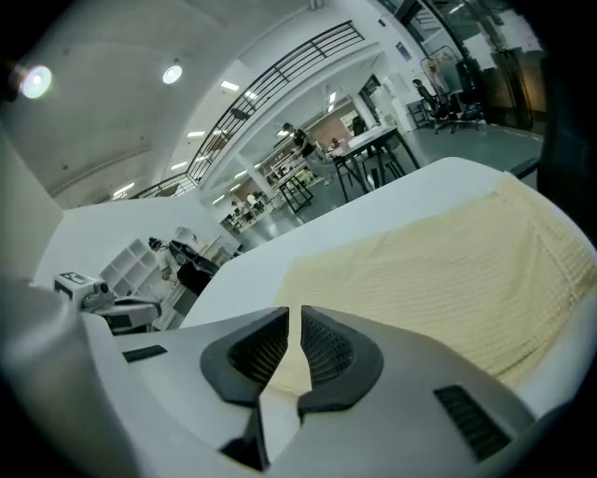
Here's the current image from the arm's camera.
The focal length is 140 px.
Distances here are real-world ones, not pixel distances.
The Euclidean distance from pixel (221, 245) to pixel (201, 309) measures 10.0 feet.
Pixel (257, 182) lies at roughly 14.9 feet from the camera.
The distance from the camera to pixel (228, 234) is 13.0 feet.
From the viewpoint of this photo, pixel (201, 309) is 1.7 feet away.
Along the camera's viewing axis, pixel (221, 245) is 10.6 feet out.
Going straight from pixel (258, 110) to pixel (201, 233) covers 12.4 feet.
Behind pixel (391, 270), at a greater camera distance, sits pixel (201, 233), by 9.7 feet.
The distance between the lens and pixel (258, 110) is 10.5 feet.
